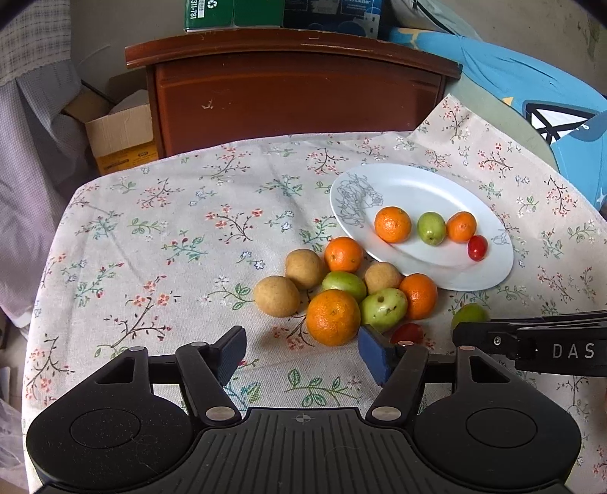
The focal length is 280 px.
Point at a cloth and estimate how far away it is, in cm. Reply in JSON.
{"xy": [161, 251], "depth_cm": 22.5}
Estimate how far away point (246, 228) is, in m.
0.25
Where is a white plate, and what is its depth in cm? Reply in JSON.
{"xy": [365, 189], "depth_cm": 30.0}
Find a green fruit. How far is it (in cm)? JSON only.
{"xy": [431, 224], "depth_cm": 23.7}
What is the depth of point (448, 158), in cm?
40.2
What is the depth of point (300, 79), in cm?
31.6
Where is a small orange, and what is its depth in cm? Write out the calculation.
Position in the image: (334, 312)
Endpoints: (333, 289), (333, 345)
Size in the image = 345 − 289 = 56 px
Real size ≈ 3.4 cm
Depth = focal length × real size ÷ size in the image = 280 × 3.4 ÷ 56 = 17.0 cm
